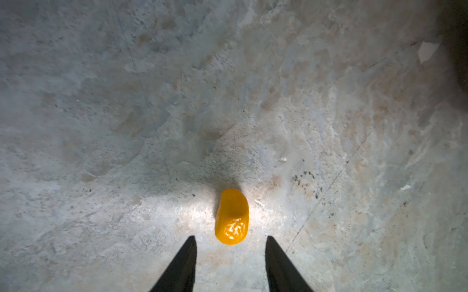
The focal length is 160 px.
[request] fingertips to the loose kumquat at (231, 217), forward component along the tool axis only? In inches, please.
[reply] 0.7in forward.
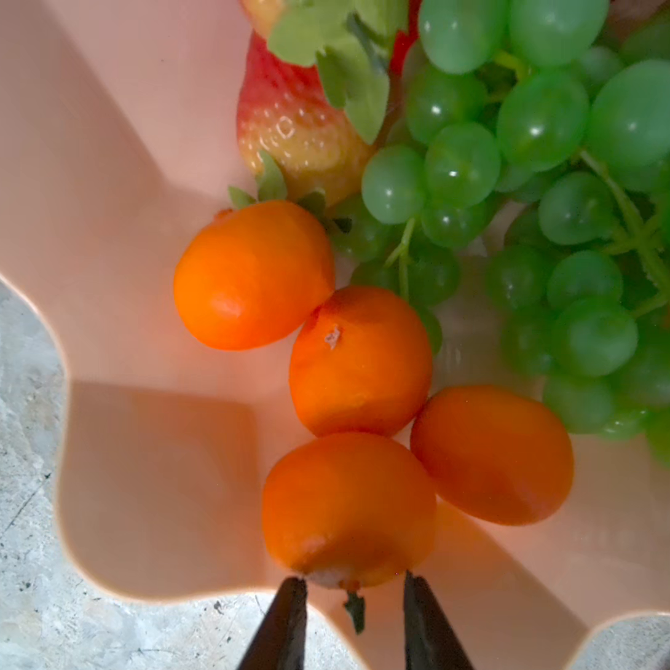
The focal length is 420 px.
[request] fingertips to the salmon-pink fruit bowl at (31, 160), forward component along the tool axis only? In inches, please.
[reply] 1.8in forward.
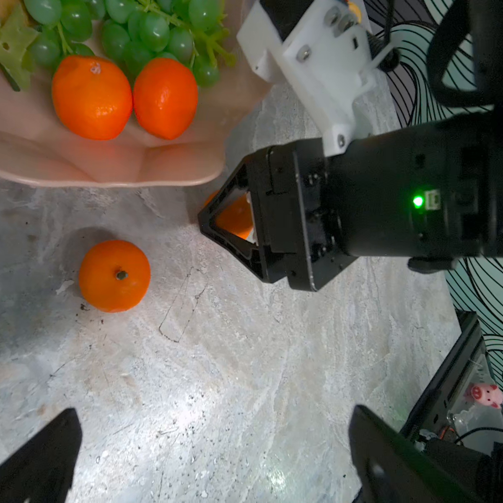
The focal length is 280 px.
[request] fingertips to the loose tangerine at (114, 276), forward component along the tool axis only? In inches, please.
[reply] 3.2in forward.
